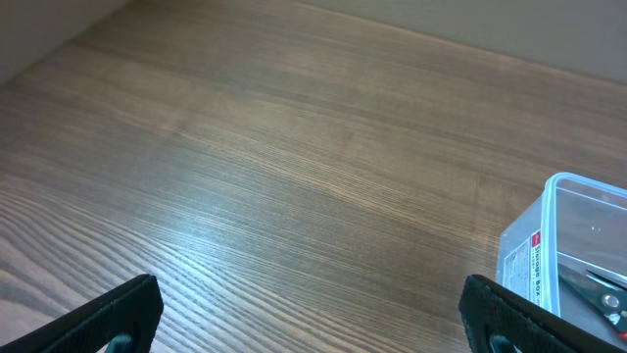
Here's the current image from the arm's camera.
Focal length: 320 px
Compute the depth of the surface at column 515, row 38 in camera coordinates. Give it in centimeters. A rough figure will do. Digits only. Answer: 52
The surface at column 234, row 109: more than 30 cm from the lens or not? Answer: Yes.
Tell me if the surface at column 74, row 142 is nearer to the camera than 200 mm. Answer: No.
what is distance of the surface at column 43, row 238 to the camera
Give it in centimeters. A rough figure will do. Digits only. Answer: 31
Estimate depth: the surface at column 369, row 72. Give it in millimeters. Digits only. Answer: 489
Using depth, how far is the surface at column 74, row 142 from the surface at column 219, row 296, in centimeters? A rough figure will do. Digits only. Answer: 27
